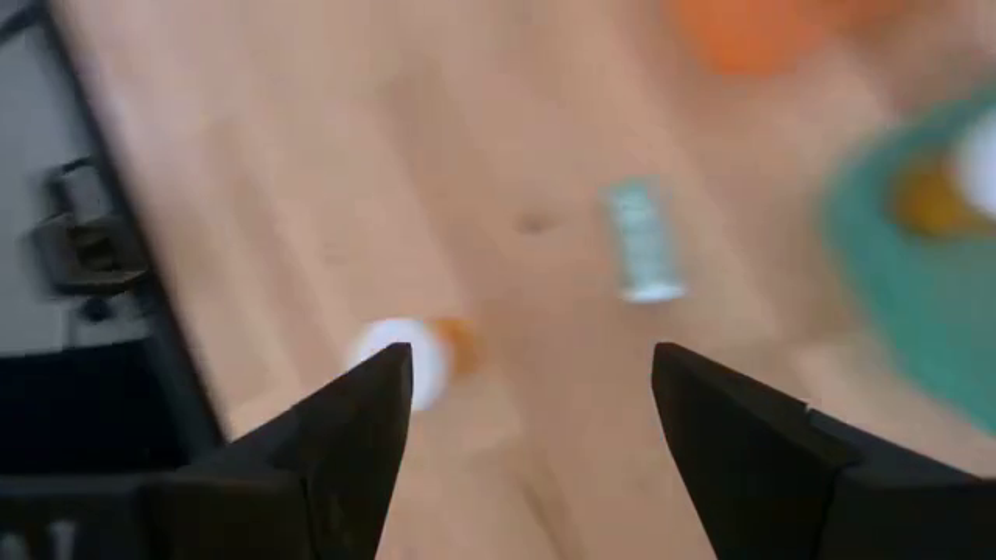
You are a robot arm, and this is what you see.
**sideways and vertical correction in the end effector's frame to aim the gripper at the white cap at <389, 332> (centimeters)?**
Move 6.1 centimeters to the left and 5.0 centimeters down.

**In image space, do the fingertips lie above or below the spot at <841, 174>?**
The fingertips appear below the spot at <841, 174> in the shot.

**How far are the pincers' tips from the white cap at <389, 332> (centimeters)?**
Something like 14.1 centimeters.

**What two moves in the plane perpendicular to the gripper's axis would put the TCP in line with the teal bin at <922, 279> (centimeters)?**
To center the teal bin at <922, 279> on the tool axis, the gripper moves 19.2 centimeters to the right and 2.9 centimeters down.

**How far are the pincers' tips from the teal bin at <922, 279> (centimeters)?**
Something like 23.4 centimeters.

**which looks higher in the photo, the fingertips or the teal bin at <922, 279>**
The teal bin at <922, 279> is higher in the photo.

